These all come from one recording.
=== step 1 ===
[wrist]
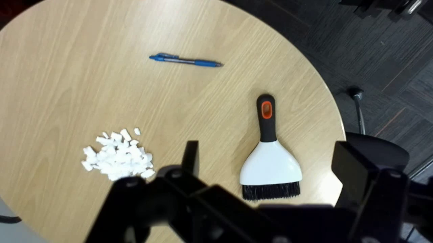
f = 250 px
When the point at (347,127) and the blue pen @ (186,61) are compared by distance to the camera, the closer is the blue pen @ (186,61).
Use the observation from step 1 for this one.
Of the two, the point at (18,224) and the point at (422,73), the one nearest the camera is the point at (18,224).
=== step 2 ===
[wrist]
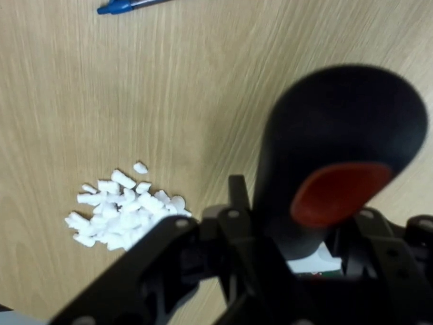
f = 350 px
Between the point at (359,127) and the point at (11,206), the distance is 46.9 centimetres.
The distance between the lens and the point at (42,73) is 31.3 centimetres.
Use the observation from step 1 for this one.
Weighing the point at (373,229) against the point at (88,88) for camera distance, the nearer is the point at (373,229).
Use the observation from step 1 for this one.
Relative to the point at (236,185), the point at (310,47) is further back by 46.6 centimetres.
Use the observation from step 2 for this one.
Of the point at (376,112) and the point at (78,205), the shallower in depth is the point at (376,112).
